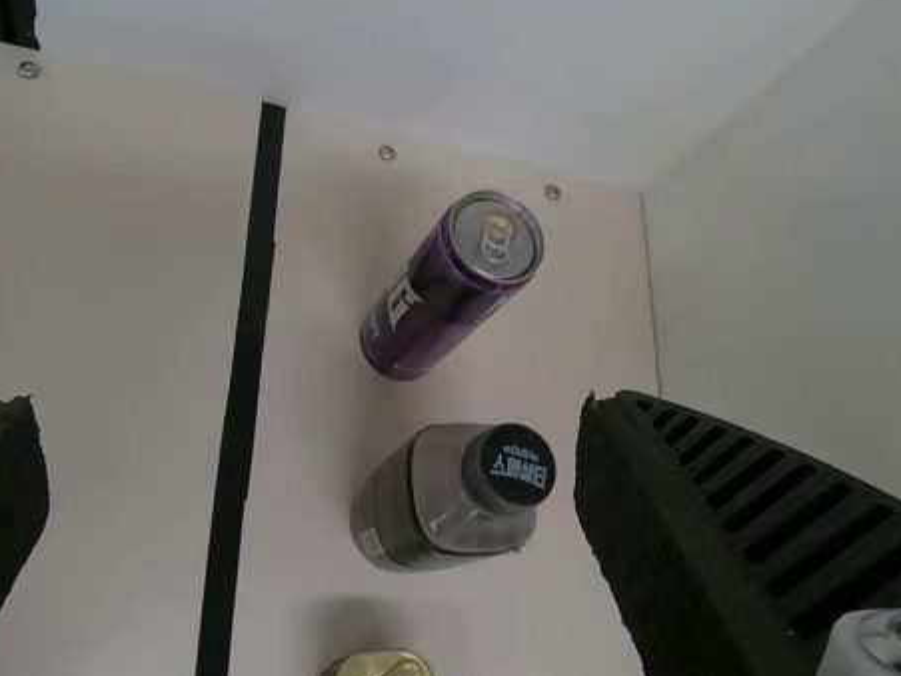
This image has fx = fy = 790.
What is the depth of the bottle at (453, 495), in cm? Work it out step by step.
Actual span: about 7.0 cm
Endpoints: (453, 425), (453, 565)
Apparent span = 565 - 425 = 140 px
Depth = focal length * actual span / apparent span = 790 * 7.0 / 140 = 39.5 cm
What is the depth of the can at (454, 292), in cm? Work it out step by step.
Actual span: about 5.2 cm
Endpoints: (415, 253), (483, 321)
Apparent span = sqrt((483 - 415)^2 + (321 - 253)^2) = 96 px
Depth = focal length * actual span / apparent span = 790 * 5.2 / 96 = 42.8 cm
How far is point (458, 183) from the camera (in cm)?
60.5
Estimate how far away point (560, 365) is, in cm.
57.6
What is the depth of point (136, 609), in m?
0.43
